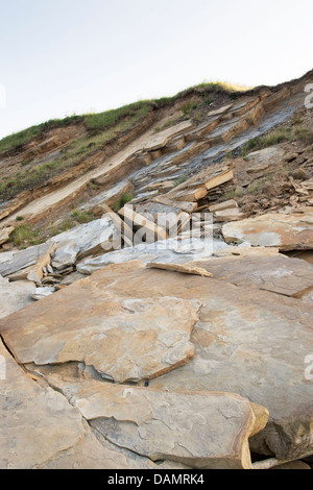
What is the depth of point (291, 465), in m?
1.854
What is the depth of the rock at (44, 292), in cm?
441.4
